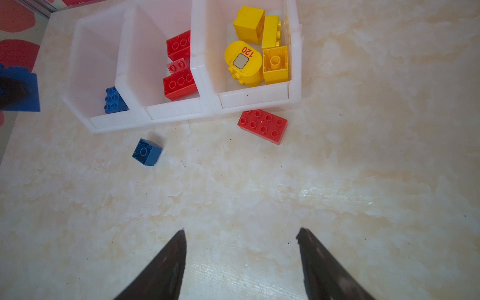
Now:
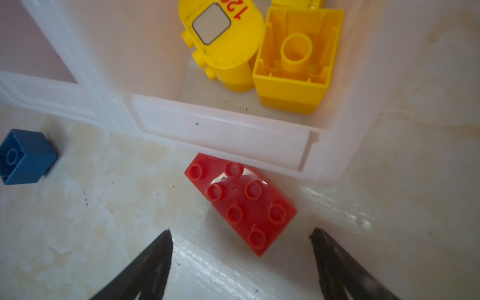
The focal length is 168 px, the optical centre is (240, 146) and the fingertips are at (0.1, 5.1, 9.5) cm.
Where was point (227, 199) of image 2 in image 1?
[258, 125]
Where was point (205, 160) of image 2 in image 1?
[246, 114]
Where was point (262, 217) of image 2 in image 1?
[274, 126]
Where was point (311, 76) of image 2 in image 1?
[282, 67]
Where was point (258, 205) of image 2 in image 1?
[271, 122]
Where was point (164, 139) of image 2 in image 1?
[229, 109]
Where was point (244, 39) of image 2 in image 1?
[255, 63]
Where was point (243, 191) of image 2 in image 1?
[264, 120]
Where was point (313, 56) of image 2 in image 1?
[281, 61]
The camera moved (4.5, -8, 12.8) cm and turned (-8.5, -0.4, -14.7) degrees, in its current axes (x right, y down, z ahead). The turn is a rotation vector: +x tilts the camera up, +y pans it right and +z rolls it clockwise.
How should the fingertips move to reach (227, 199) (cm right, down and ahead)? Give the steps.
Match in image 1: (258, 125)
Lens distortion: small
With the camera's turn undone = (258, 125) rotated by (8.5, 0.4, 14.7) degrees = (268, 105)
Disparity in y = 105 - 199 = -94 px
Pixels from centre = 105 - 146 = -41 px
Depth = (focal length · move down - pixels from centre · move ahead) / disparity = (168 · (-8) - (-41) · 12.8) / (-94) = (-1344 - (-524.8)) / (-94) = -819.2 / (-94) = 8.7 cm
Right of the camera = (x - centre x) · depth / focal length = (227 - 240) · 8.7 / 168 = -0.7 cm
Down from the camera = (y - centre y) · depth / focal length = (199 - 146) · 8.7 / 168 = 2.7 cm
Offset = (right, down, depth) - fingertips = (-0.7, 2.7, 8.7) - (0.1, 5.1, 9.5) = (-0.8, -2.4, -0.8) cm
Between the fingers? no
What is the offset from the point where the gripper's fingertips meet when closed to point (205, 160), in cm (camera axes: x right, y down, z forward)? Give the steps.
Match in image 1: (246, 114)
Lens distortion: small, but non-square pixels can throw off triangulation
Depth ≈ 10.2 cm
Right of the camera = (x - centre x) · depth / focal length = (205 - 240) · 10.2 / 168 = -2.1 cm
Down from the camera = (y - centre y) · depth / focal length = (160 - 146) · 10.2 / 168 = 0.8 cm
Offset = (right, down, depth) - fingertips = (-2.1, 0.8, 10.2) - (0.1, 5.1, 9.5) = (-2.2, -4.3, 0.7) cm
Between the fingers? no
